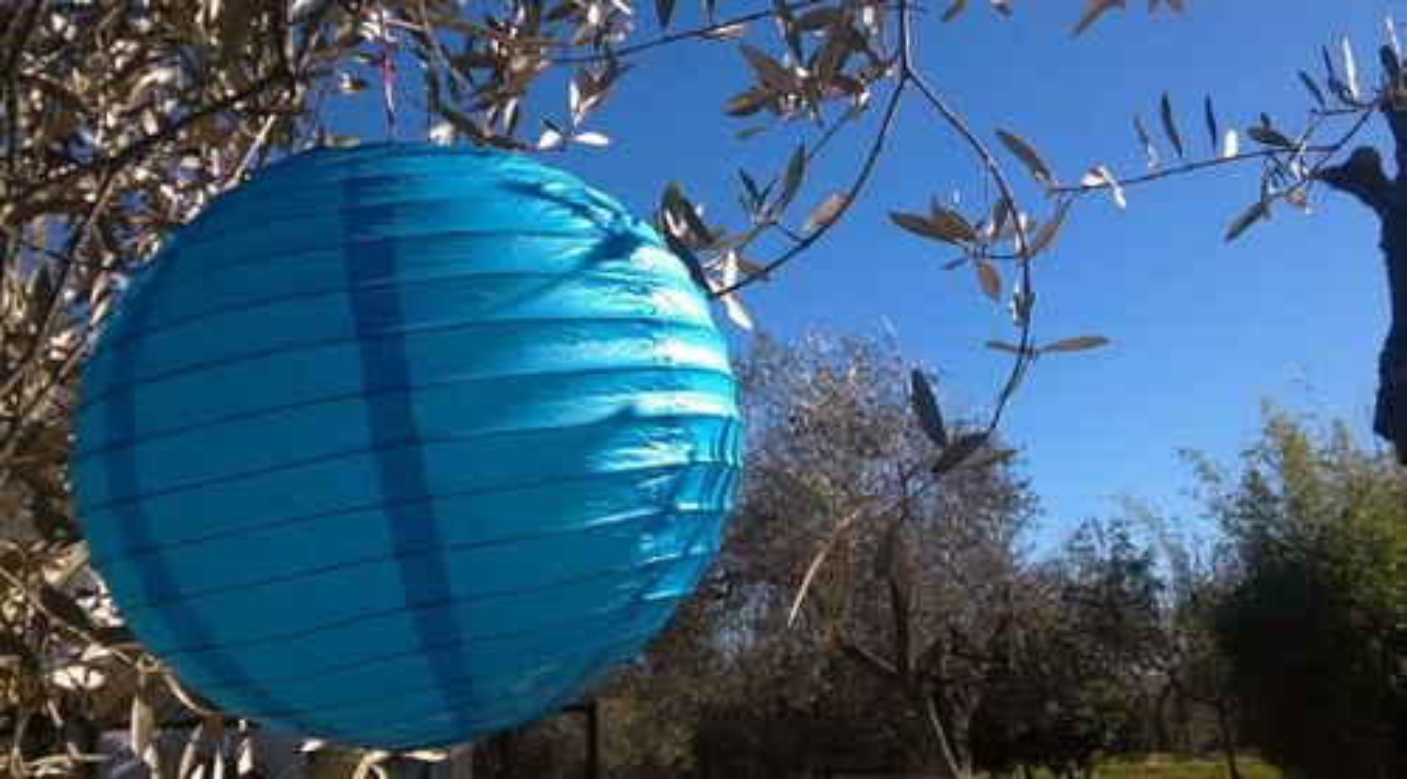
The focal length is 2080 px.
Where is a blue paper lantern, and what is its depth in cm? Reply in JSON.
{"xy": [406, 445], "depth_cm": 90.3}
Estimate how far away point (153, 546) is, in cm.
94.3
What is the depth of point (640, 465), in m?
0.954
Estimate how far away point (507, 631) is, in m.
0.940
